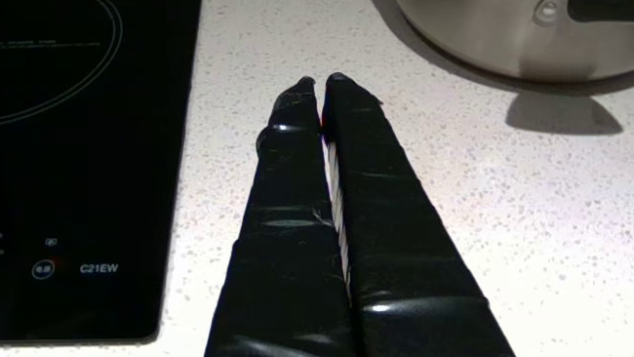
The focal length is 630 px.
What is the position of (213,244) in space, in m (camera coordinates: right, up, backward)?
(-0.060, -0.038, -0.367)

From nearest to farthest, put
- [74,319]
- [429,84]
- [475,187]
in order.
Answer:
[74,319], [475,187], [429,84]

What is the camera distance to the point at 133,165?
0.40 meters

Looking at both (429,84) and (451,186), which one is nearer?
(451,186)

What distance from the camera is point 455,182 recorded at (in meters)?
0.40

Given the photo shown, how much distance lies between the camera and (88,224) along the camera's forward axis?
37.0 centimetres

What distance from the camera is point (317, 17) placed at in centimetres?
51.2

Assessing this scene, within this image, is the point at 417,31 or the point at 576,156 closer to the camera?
the point at 576,156

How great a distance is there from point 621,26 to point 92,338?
14.33 inches

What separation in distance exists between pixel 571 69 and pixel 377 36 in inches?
5.71

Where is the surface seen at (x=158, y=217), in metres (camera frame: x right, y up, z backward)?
(-0.095, -0.023, -0.376)

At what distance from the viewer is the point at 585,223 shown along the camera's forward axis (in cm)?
38.2

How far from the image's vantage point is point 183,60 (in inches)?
18.47

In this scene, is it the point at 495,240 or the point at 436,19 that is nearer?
the point at 495,240

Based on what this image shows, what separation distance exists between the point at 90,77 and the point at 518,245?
1.038ft

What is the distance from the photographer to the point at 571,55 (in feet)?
1.37

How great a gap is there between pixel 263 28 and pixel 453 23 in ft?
0.50

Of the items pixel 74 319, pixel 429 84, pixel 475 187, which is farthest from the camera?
pixel 429 84

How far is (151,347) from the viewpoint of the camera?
32.5 centimetres

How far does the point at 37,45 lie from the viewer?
478mm

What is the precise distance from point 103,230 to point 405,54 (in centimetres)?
25.7

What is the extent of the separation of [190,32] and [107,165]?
0.483 feet

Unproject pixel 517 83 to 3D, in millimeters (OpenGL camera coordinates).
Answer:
(145, 69, -461)
